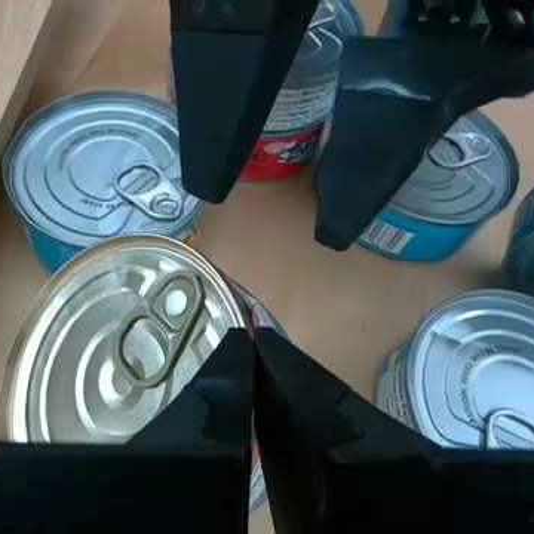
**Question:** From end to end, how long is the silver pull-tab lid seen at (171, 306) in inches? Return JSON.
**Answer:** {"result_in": 1.3}

